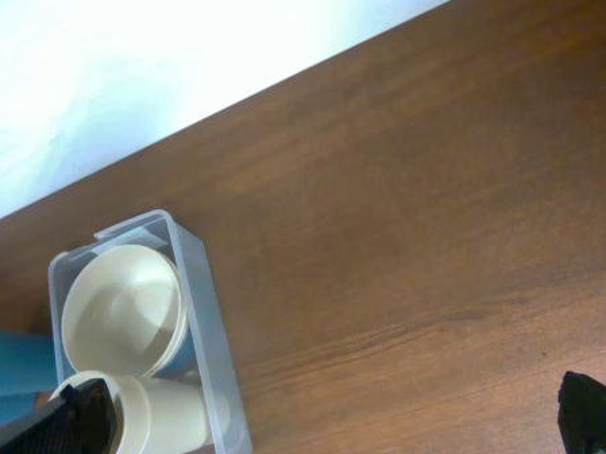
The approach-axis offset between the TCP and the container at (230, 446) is 265 mm.
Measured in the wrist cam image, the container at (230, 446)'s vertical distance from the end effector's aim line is 326 mm down.
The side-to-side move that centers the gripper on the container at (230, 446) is 104 mm to the left.
